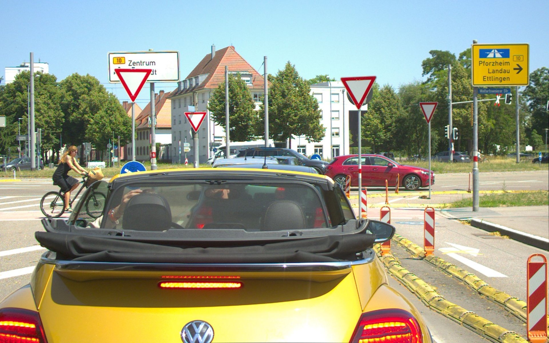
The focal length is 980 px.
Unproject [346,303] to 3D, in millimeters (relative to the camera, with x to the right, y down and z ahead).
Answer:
(261, 478, 3486)

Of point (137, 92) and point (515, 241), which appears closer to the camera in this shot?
point (515, 241)

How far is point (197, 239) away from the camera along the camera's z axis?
4.60 metres

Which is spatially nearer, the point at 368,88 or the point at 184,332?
the point at 184,332

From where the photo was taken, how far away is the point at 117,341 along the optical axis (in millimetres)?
3344

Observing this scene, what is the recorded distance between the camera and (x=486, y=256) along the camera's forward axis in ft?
49.6

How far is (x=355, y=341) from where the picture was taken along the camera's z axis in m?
3.39

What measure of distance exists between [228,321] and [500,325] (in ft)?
19.8

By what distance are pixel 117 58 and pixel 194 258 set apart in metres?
22.2

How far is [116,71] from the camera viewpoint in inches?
983

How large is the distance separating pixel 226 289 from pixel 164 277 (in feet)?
1.13

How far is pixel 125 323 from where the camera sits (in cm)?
340

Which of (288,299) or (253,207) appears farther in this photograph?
(253,207)

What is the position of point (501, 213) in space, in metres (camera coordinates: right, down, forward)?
(5.78, 1.16, 24.79)

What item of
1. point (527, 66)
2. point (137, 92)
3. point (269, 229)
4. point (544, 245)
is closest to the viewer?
point (269, 229)

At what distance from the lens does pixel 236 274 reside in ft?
11.8

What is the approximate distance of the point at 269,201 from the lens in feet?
15.2

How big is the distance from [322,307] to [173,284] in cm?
54

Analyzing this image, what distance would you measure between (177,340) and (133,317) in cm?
20

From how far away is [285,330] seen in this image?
338 centimetres

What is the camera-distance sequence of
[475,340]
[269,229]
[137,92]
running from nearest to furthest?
[269,229] < [475,340] < [137,92]

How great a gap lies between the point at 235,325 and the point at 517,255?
12.7m

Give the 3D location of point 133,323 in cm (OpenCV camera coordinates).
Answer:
(-48, 54, 340)
